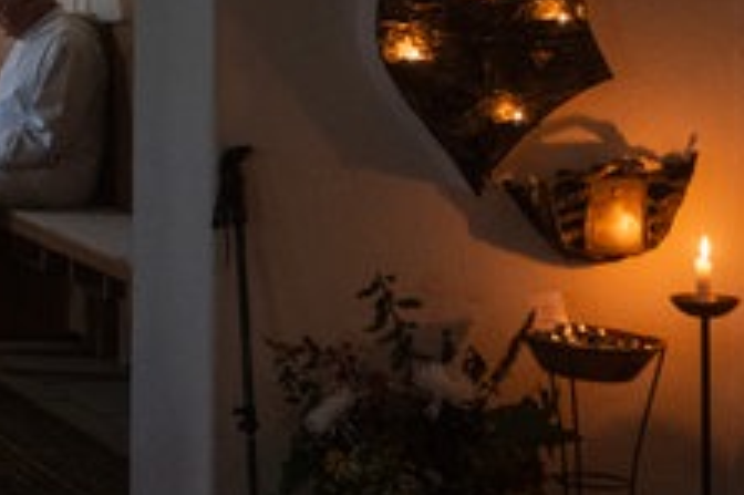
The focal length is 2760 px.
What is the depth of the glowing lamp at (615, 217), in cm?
569.1
